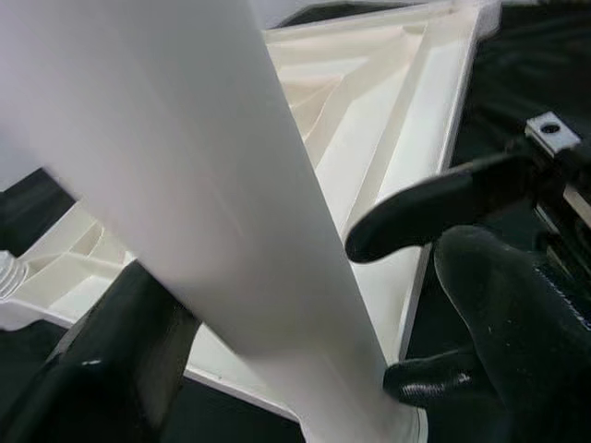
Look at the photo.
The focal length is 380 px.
The surface at x=339, y=402 is it farther from camera than the leg at x=211, y=211? Return a boolean. Answer: True
The leg at x=211, y=211 and the surface at x=69, y=211: distance? Answer: 0.333 meters.
Estimate the true distance between the surface at x=117, y=306 and the surface at x=537, y=283. Answer: 0.073 meters.
Depth estimate for the surface at x=516, y=359, please. Answer: 0.068 meters.
